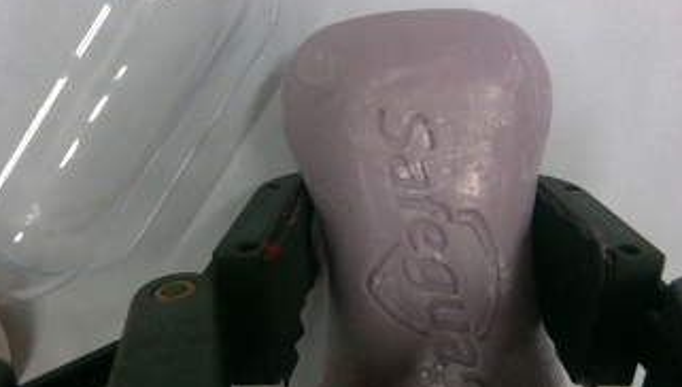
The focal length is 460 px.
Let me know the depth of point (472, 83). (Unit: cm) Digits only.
7.5
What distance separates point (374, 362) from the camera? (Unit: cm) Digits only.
8.3
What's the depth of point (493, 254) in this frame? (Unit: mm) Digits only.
78
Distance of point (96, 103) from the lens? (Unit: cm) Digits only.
10.7
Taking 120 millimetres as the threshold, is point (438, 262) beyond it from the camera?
no
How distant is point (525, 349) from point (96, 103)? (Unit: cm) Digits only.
10.3
